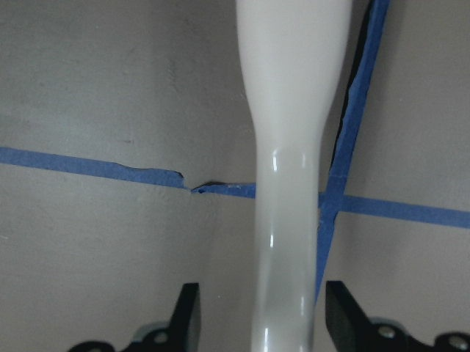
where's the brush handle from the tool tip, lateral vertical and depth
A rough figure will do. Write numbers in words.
one centimetre to the right, eleven centimetres up, four centimetres back
